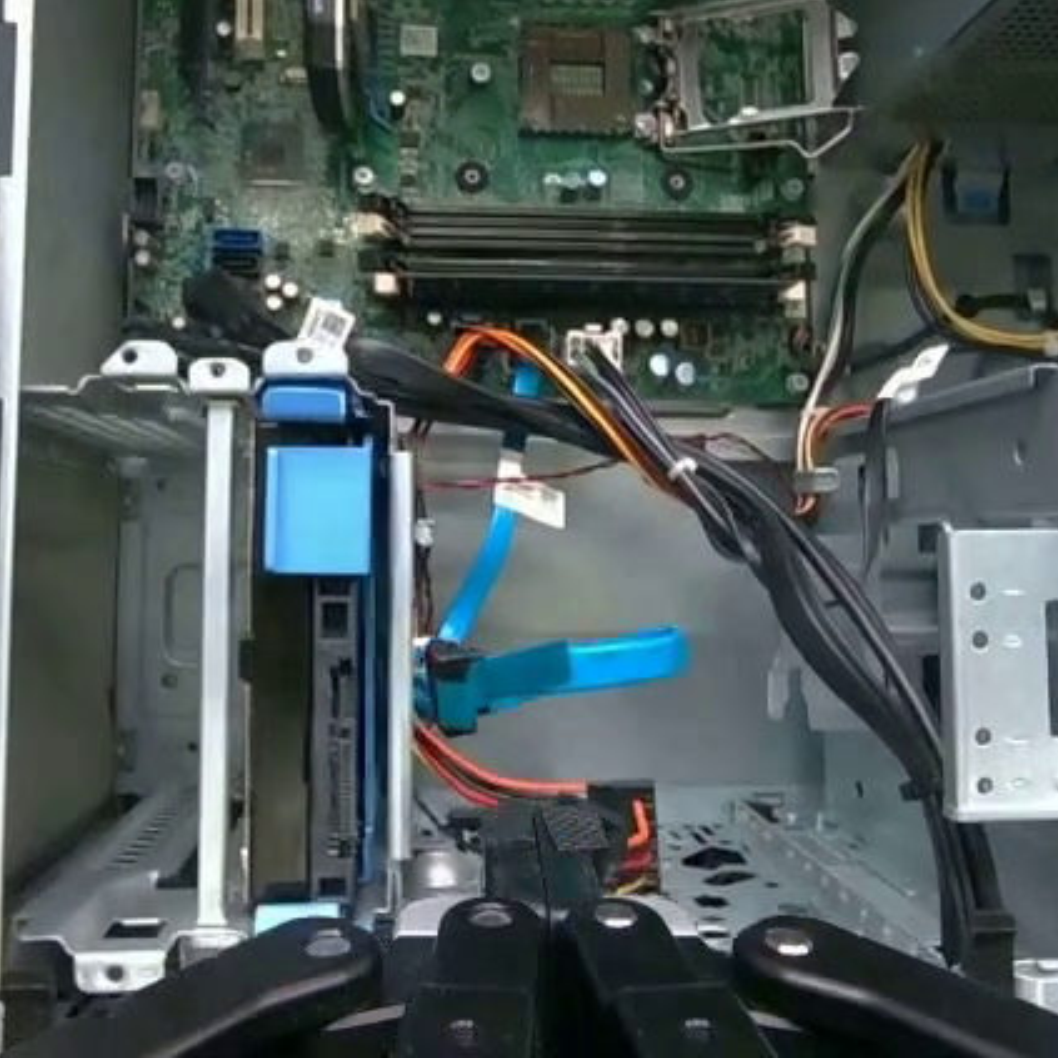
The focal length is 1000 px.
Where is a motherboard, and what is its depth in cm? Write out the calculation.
Pixel: (418, 63)
Endpoints: (136, 133), (799, 133)
Size in pixels = 799 - 136 = 663 px
Actual size: about 23.6 cm
Depth = focal length * actual size / size in pixels = 1000 * 23.6 / 663 = 35.6 cm
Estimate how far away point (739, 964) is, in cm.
10.9
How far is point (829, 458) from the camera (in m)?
0.336
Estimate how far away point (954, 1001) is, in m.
0.099
